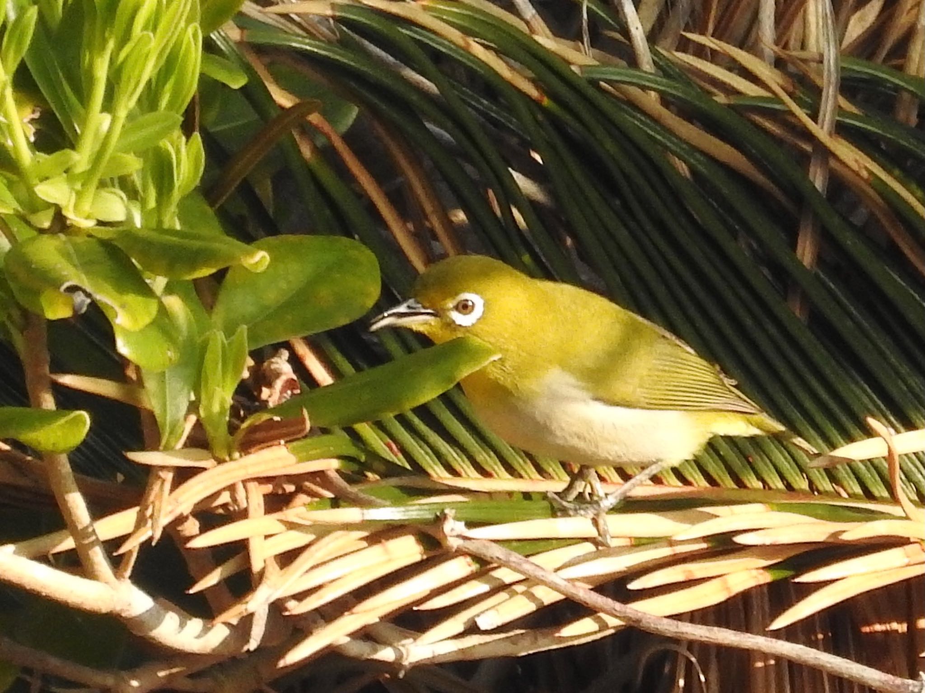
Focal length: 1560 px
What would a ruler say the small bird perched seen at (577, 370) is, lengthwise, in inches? 4.2 in
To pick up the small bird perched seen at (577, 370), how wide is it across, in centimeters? 4.1 cm
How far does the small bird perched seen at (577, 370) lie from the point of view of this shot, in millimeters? 394 mm
